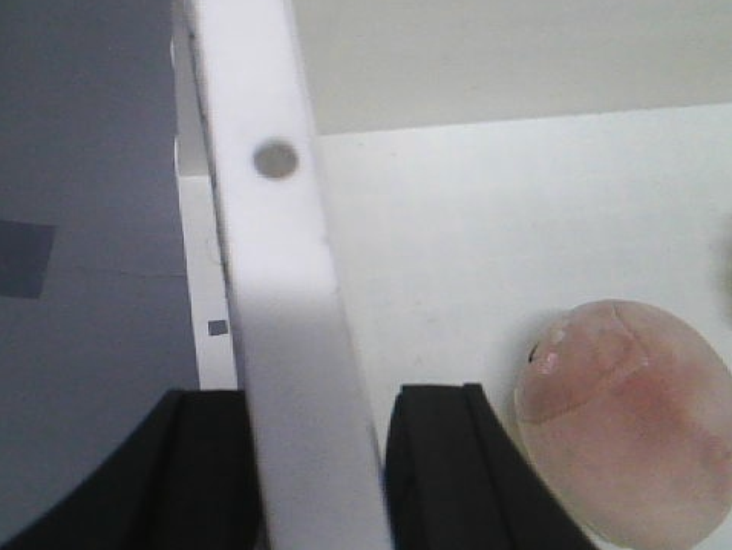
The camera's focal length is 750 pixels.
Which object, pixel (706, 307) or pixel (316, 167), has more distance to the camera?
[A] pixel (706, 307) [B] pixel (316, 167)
A
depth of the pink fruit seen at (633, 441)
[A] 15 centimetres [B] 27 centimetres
B
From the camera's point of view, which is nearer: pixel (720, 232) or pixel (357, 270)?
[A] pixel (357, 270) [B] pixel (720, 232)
A
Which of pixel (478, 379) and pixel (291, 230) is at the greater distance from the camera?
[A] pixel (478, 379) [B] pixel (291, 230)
A
